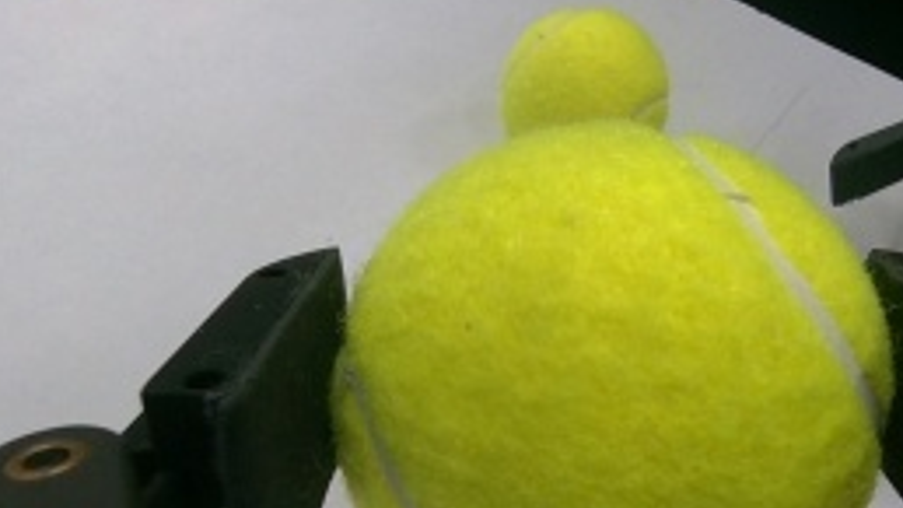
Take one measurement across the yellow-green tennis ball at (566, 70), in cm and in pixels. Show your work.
Real size ≈ 5.8 cm
Opposite edges: (507, 74), (664, 66)
Size in the image = √((664 − 507)² + (74 − 66)²) = 157 px
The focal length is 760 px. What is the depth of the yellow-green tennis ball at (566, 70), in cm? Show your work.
Distance = focal length × real size ÷ size in the image = 760 × 5.8 ÷ 157 = 28.1 cm
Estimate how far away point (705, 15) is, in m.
0.449
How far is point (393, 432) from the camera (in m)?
0.084
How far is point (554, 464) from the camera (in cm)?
7.5
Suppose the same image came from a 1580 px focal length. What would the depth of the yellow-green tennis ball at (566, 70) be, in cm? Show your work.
Distance = focal length × real size ÷ size in the image = 1580 × 5.8 ÷ 157 = 58.4 cm
